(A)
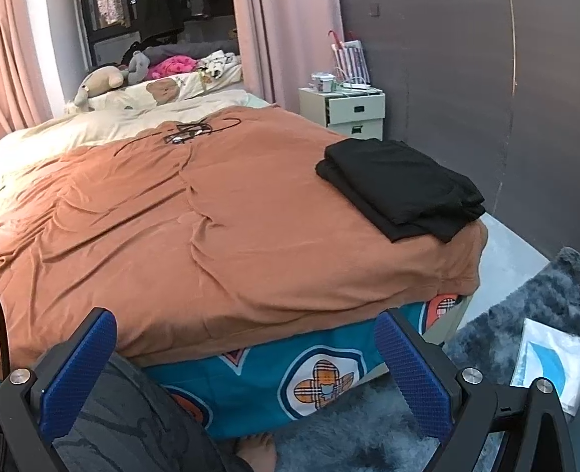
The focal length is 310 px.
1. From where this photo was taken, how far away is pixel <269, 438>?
51 cm
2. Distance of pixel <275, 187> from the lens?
54 cm
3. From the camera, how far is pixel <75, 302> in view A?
33 cm
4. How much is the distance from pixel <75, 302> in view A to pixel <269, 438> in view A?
43 cm
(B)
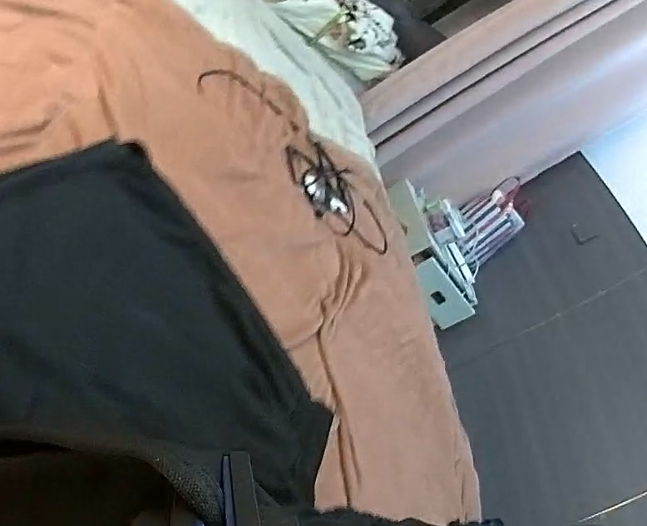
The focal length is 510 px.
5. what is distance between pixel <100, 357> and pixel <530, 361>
161 cm
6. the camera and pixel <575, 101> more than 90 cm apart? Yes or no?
yes
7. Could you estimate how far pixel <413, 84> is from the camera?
161 cm
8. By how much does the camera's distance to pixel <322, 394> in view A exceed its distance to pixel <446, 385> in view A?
37 cm
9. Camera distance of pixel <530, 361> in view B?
163 cm
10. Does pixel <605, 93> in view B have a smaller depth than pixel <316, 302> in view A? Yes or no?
no
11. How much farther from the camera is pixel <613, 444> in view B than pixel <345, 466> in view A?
83 cm
